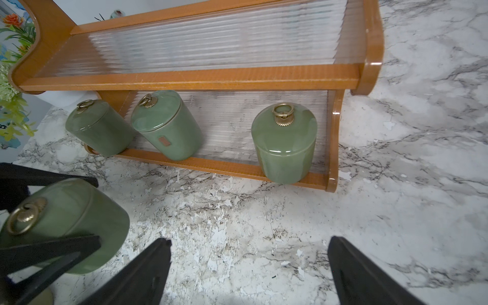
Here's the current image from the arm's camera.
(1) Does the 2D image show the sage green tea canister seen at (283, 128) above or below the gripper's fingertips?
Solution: above
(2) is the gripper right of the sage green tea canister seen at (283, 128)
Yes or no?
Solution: no
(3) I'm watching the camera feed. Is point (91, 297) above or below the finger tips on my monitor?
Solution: below
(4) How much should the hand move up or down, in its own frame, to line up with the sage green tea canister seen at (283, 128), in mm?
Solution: up by 25 mm
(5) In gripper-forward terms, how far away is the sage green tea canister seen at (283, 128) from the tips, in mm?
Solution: approx. 116 mm
